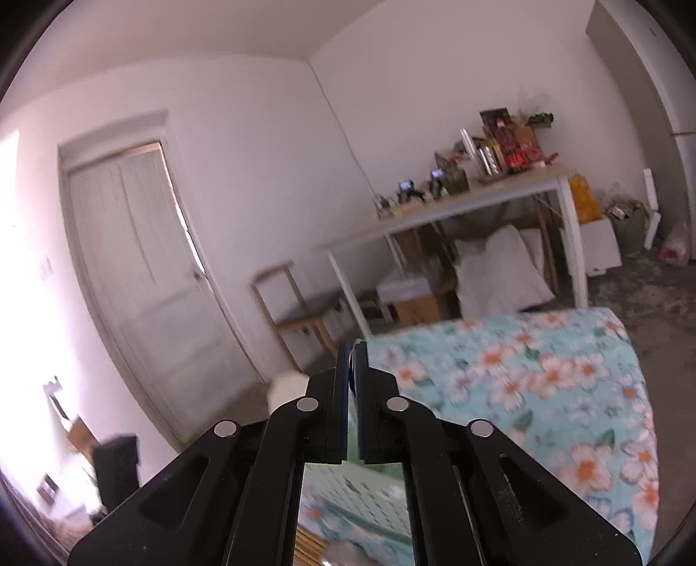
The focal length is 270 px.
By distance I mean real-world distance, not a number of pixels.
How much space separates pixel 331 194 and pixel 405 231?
775 millimetres

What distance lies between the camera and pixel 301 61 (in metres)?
2.08

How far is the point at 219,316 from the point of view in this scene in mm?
1641

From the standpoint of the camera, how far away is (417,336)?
0.52m

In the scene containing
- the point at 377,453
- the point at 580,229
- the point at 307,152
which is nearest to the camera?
the point at 377,453

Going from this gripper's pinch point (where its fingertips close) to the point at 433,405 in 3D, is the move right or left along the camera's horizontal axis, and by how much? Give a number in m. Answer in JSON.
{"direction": "right", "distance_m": 0.111}

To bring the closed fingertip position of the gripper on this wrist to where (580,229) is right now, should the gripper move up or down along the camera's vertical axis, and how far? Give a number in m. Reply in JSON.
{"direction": "up", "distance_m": 0.374}

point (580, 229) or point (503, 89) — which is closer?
point (580, 229)

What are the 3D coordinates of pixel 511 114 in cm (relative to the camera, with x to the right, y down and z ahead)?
(112.4, -123.7, 138.6)

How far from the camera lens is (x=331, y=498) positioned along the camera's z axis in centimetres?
25.2

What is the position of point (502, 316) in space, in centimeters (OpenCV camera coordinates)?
(26.8, 5.4, 43.6)

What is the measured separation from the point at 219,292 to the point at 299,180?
1.06m

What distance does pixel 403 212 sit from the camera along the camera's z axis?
1032 millimetres

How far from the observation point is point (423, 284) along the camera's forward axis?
1.28 meters

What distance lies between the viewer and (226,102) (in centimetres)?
156.0

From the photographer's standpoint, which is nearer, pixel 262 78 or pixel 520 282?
pixel 520 282

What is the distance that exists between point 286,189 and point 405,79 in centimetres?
138.2

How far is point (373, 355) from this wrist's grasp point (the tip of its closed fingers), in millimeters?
440

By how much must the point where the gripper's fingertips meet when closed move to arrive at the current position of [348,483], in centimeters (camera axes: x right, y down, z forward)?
(-0.8, 15.0, 7.6)

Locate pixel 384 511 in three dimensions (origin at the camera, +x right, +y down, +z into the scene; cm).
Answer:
(2.8, 21.4, 18.8)

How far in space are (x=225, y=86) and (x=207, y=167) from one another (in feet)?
2.72

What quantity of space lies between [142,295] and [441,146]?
239.4 centimetres

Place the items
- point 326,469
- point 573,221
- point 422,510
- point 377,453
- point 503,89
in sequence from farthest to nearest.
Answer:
point 503,89 → point 573,221 → point 326,469 → point 377,453 → point 422,510

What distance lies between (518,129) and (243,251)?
6.345 ft

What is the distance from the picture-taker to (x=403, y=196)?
1439 mm

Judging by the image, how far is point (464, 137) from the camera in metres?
1.14

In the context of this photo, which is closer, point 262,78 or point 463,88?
point 463,88
